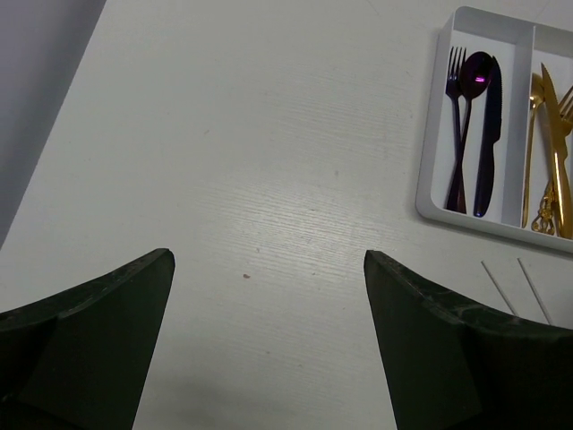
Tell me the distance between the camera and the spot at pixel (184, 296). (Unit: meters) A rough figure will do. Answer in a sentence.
The spot at pixel (184, 296) is at a depth of 0.36 m.

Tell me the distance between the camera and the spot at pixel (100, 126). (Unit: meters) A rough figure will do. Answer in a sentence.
The spot at pixel (100, 126) is at a depth of 0.39 m.

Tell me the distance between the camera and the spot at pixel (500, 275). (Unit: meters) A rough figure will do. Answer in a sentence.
The spot at pixel (500, 275) is at a depth of 0.39 m.

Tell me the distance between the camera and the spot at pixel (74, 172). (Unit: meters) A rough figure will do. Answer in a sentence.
The spot at pixel (74, 172) is at a depth of 0.38 m.

